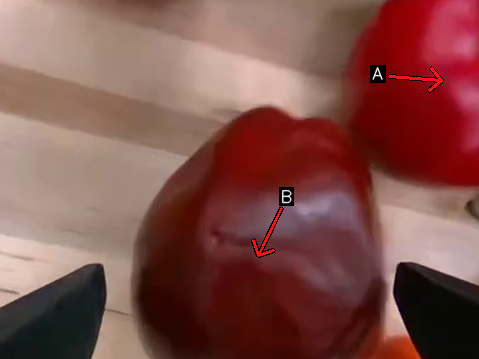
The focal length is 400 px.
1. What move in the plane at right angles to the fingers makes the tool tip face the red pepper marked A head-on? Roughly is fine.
5 centimetres right and 5 centimetres up
